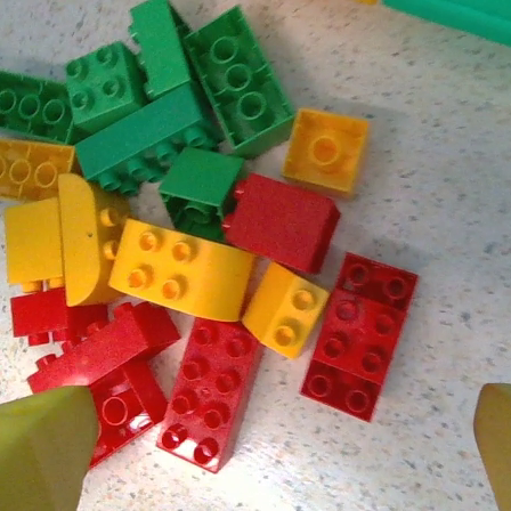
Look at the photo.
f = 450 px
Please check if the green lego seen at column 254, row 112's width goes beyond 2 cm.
Yes.
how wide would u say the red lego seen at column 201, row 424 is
The physical width of the red lego seen at column 201, row 424 comes out to 3.3 cm.
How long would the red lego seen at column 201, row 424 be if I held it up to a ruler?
At its longest, the red lego seen at column 201, row 424 measures roughly 6.3 cm.
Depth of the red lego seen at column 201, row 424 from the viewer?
Judging by eye, the red lego seen at column 201, row 424 is 19.7 cm from the camera.
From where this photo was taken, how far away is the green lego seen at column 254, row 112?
The distance between the lens and the green lego seen at column 254, row 112 is 21.4 cm.
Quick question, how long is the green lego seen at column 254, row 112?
Judging from the image, the green lego seen at column 254, row 112 is about 6.6 cm long.
